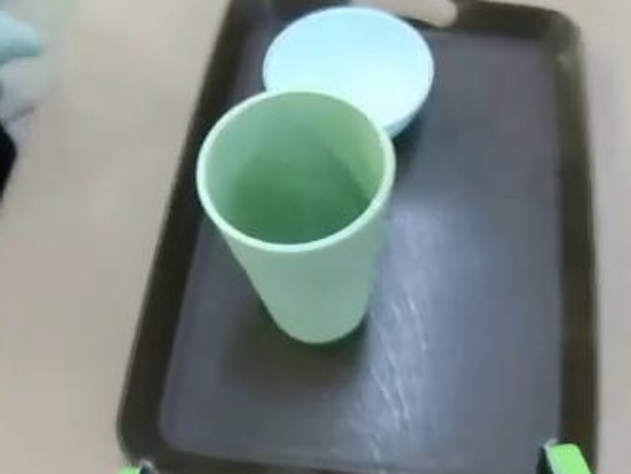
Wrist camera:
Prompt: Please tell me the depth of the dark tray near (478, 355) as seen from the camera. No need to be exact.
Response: 16 inches.

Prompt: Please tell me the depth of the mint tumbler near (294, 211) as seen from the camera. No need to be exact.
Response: 15 inches.

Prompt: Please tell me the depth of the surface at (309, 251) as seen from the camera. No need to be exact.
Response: 11 inches.

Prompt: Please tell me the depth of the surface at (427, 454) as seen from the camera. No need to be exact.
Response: 16 inches.

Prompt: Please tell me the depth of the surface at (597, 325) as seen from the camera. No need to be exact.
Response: 16 inches.

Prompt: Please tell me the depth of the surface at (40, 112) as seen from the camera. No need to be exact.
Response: 21 inches.

